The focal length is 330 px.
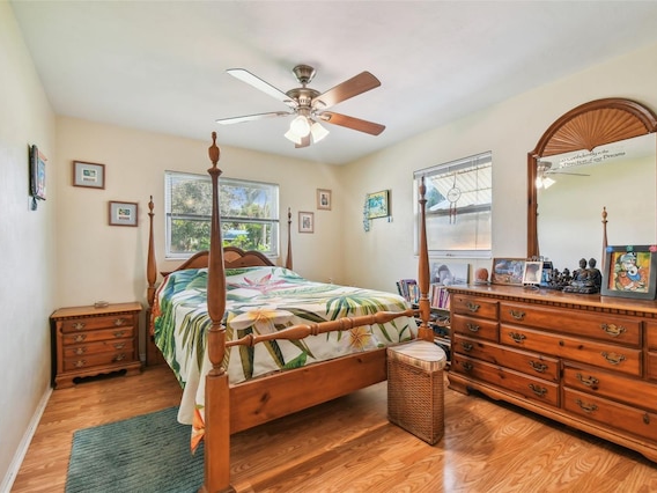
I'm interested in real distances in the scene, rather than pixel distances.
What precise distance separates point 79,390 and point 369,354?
2509 mm

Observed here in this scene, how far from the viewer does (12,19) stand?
6.13ft

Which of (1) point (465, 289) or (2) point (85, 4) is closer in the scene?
(2) point (85, 4)

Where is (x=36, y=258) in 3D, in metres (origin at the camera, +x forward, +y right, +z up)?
(2.46, -2.08, -0.09)

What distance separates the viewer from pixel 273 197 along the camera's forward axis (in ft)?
14.8

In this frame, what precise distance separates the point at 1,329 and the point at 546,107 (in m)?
3.77

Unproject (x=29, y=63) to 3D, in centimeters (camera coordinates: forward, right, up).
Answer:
(227, -196, 120)

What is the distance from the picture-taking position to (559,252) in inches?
101

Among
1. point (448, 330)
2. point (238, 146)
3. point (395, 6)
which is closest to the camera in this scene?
point (395, 6)

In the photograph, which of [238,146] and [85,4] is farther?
[238,146]

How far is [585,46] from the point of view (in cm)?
210

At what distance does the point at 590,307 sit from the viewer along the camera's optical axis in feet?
6.25

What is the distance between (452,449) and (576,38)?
2598 millimetres

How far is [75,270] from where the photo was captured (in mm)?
3335

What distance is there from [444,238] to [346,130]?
1.57 meters

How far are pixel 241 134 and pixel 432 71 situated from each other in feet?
7.20

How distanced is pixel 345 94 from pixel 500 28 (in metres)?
0.97

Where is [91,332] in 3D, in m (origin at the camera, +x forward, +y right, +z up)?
(3.09, -2.12, -0.77)

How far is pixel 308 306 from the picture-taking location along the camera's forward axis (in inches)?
85.1

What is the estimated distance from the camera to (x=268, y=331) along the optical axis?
75.0 inches

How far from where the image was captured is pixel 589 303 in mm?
1896

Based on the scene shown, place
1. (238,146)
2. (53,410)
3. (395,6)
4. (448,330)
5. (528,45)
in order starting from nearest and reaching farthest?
1. (395,6)
2. (528,45)
3. (53,410)
4. (448,330)
5. (238,146)

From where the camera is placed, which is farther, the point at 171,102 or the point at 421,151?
the point at 421,151
